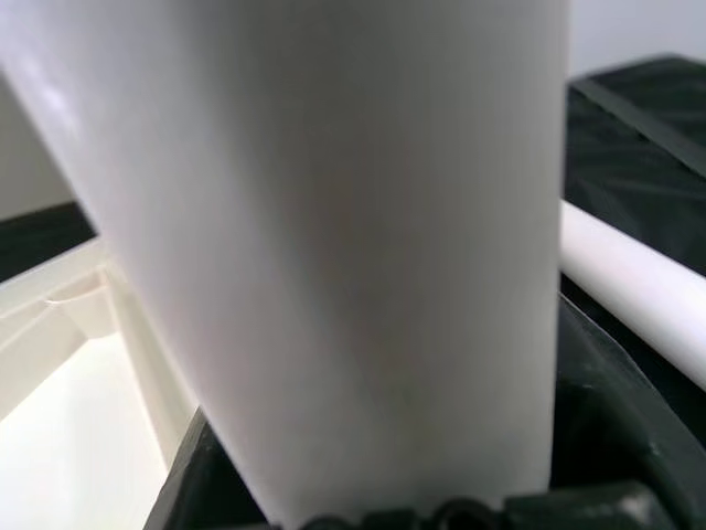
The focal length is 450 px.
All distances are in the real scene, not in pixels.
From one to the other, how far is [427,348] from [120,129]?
0.042 m

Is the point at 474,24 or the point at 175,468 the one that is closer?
the point at 474,24

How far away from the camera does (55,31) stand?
0.041 metres

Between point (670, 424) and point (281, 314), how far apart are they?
5.6cm

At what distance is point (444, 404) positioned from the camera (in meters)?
0.060

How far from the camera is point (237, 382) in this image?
59mm

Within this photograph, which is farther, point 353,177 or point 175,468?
point 175,468

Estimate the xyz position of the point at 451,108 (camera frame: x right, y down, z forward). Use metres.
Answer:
(0.010, -0.016, 0.046)

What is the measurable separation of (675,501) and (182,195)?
7.0 centimetres

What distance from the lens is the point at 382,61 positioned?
0.042 m

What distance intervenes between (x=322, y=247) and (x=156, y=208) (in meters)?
0.019

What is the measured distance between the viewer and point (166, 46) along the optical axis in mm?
41

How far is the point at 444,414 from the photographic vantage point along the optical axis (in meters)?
0.061

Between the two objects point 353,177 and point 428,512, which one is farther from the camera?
point 428,512

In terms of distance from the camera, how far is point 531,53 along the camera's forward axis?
0.047m

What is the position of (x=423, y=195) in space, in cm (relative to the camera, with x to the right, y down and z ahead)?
(0.7, -0.7, 4.8)

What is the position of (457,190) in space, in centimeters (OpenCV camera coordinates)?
(1.1, -0.8, 4.9)

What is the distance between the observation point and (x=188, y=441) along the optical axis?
6.9cm

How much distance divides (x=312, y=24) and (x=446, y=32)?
1.3 cm

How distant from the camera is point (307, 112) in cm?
4.3
